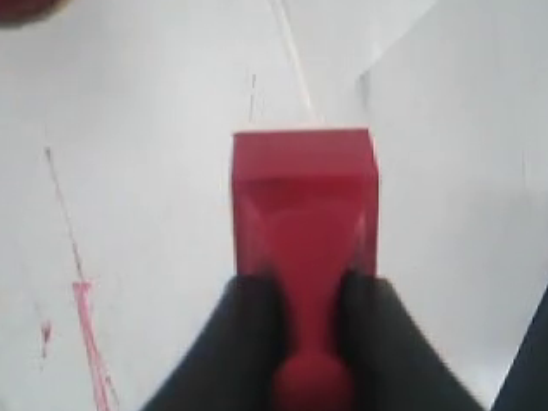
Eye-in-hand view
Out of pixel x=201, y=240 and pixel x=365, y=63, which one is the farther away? pixel x=365, y=63
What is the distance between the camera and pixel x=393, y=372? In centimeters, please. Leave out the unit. 9.1
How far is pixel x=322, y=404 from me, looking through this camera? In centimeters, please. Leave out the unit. 10.3
